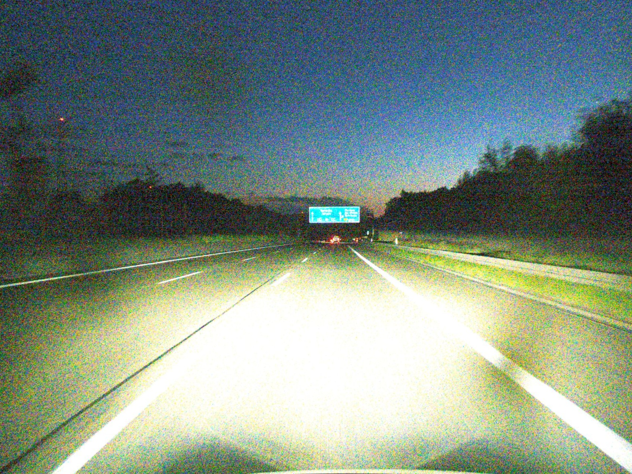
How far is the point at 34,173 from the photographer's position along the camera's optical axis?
2459 centimetres

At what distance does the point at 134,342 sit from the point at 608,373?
6.17 m

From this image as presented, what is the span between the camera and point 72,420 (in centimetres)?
529

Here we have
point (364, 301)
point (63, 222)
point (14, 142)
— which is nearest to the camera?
point (364, 301)

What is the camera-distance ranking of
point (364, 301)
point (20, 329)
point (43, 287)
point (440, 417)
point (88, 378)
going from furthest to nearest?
point (43, 287), point (364, 301), point (20, 329), point (88, 378), point (440, 417)

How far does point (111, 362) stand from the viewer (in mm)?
7657

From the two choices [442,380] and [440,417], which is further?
[442,380]

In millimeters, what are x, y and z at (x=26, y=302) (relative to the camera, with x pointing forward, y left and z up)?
(13804, 6124, -1329)

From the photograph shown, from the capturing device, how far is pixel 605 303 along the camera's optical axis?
41.2 feet

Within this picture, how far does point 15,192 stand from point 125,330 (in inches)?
583

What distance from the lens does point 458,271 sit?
2653 cm

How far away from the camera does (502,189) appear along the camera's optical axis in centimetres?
3153

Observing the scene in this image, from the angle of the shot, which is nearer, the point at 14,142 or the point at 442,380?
the point at 442,380

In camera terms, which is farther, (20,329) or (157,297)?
(157,297)

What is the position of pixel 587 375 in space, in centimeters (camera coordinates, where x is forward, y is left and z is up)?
(713, -309, -150)

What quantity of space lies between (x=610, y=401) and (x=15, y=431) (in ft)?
17.0

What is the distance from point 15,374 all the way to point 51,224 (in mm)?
19541

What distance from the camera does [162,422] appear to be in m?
5.27

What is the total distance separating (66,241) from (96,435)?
2204 centimetres

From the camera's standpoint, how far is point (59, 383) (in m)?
6.53

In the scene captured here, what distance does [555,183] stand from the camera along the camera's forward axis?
78.6 ft

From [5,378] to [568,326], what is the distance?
883cm

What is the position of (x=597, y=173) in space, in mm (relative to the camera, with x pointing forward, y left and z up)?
(20074, -9015, 1920)
